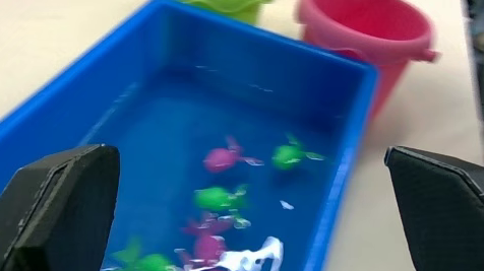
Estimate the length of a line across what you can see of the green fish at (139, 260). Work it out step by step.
Actual size: about 3.0 cm
Edge pixels: (117, 260), (168, 260)
Apparent size = 168 - 117 = 51 px
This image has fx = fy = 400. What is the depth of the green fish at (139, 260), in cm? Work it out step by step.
Depth = focal length * actual size / apparent size = 400 * 3.0 / 51 = 23.5 cm
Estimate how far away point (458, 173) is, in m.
0.075
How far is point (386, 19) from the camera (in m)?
0.368
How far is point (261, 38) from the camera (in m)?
0.321
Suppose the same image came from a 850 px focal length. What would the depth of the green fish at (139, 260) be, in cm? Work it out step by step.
Depth = focal length * actual size / apparent size = 850 * 3.0 / 51 = 50.0 cm
